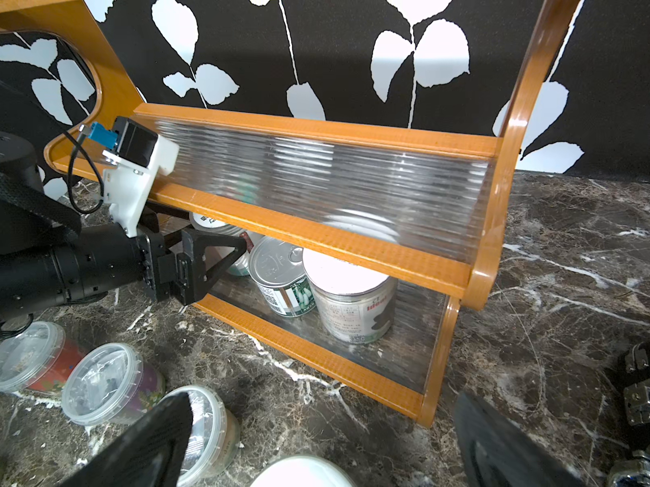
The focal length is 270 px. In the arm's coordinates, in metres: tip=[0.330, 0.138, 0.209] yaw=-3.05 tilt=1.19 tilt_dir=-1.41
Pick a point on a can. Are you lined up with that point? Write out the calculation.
Can: pixel (278, 272)
Spot straight below the gripper: (357, 467)
Error right in the image ≈ -0.065 m
Error up in the image ≈ 0.147 m
Image right, in the arm's axes = (cos(yaw), sin(yaw)) = (cos(-3.05), sin(-3.05)) = (-0.996, -0.091)
Image up, in the arm's axes = (-sin(yaw), cos(yaw)) = (0.091, -0.996)
Move = error right · image right + error up · image up = -0.065 · (-0.996, -0.091) + 0.147 · (0.091, -0.996) = (0.078, -0.140) m
New position = tip + move = (0.330, 0.138) + (0.078, -0.140) = (0.408, -0.002) m
Length of the move = √(0.078² + (-0.140)²) = 0.160 m
Lined up (within 0.02 m)? 0.160 ≥ 0.02, so no
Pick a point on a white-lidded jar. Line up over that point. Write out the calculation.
White-lidded jar: pixel (215, 433)
Spot straight below the gripper: (357, 467)
Error right in the image ≈ -0.109 m
Error up in the image ≈ 0.017 m
Image right, in the arm's axes = (cos(yaw), sin(yaw)) = (cos(-3.05), sin(-3.05)) = (-0.996, -0.091)
Image up, in the arm's axes = (-sin(yaw), cos(yaw)) = (0.091, -0.996)
Move = error right · image right + error up · image up = -0.109 · (-0.996, -0.091) + 0.017 · (0.091, -0.996) = (0.110, -0.007) m
New position = tip + move = (0.330, 0.138) + (0.110, -0.007) = (0.440, 0.131) m
Length of the move = √(0.110² + (-0.007)²) = 0.110 m
Lined up to begin with (within 0.02 m)? 0.110 ≥ 0.02, so no
